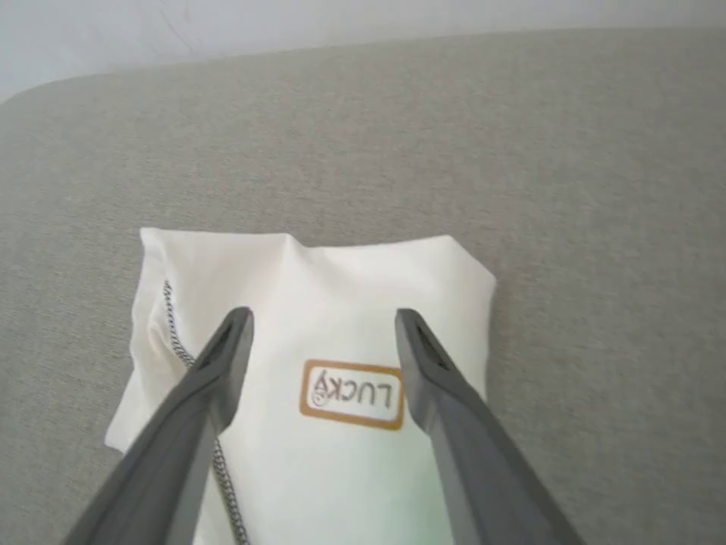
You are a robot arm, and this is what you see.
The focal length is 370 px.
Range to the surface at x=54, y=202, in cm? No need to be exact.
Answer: ~27 cm
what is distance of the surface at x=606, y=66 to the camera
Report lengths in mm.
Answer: ~253 mm
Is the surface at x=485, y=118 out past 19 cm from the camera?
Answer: yes
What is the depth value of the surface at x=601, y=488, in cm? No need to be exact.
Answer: ~14 cm
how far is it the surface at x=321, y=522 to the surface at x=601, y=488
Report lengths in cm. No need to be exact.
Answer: ~10 cm
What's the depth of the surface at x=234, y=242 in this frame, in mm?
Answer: ~175 mm
